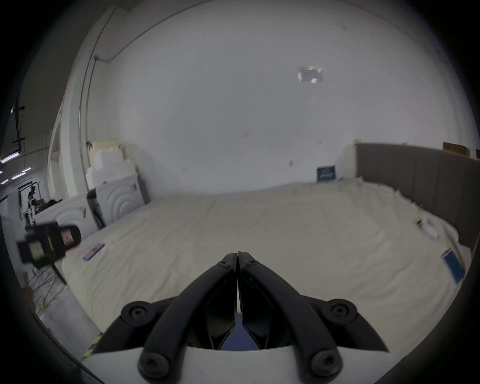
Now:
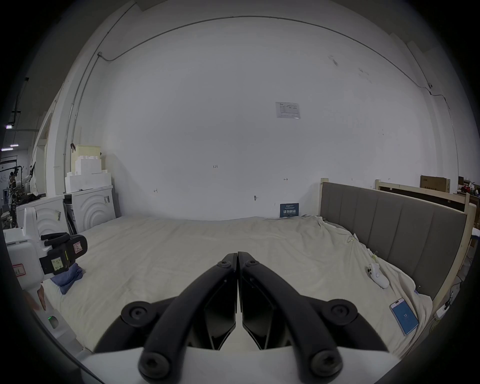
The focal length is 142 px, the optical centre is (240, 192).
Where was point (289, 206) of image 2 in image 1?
[326, 169]
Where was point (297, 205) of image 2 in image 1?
[333, 168]
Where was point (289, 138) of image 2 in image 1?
[317, 101]
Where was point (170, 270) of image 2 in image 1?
[221, 243]
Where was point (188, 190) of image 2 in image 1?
[220, 163]
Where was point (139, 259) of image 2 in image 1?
[181, 237]
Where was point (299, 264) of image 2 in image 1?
[355, 220]
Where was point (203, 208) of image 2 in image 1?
[237, 180]
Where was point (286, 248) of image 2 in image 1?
[337, 207]
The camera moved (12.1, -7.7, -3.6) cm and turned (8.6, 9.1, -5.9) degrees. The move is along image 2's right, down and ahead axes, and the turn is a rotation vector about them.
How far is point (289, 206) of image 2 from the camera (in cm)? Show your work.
Same point in image 1: (326, 169)
Lens distortion: too large to triangulate
Depth by eye ≈ 120.0 cm
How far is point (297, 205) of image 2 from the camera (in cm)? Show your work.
Same point in image 1: (333, 168)
Lens distortion: too large to triangulate
Depth by eye ≈ 119.5 cm
